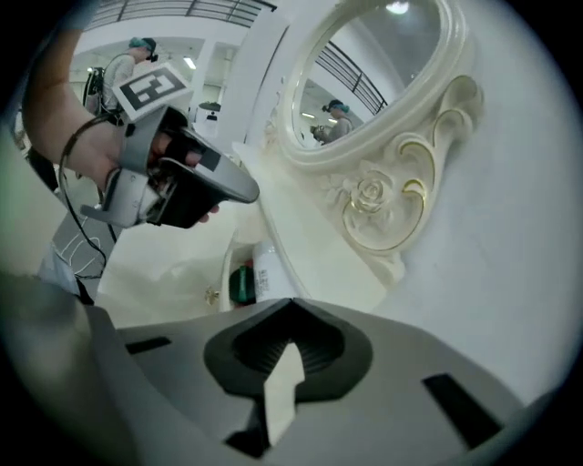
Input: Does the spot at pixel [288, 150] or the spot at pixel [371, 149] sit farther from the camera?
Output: The spot at pixel [288, 150].
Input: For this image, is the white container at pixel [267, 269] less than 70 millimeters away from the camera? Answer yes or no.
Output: No.
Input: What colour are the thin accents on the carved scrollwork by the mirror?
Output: The accents are gold.
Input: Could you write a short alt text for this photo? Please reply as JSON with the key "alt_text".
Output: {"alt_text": "Fisheye view of a hand holding a gripper device beside an ornate cream vanity with an oval mirror and an open drawer"}
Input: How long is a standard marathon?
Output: A standard marathon is 42.195 kilometres long, or about 26.2 miles.
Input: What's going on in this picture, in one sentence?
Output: A person's hand holds a grey and black device with a black-and-white marker on it near a cream dressing table that has a carved mirror and an open drawer.
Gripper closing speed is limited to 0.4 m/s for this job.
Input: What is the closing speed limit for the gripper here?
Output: 0.4 m/s
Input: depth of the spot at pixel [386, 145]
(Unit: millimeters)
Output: 158 millimeters.
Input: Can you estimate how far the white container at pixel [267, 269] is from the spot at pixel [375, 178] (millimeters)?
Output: 195 millimeters.
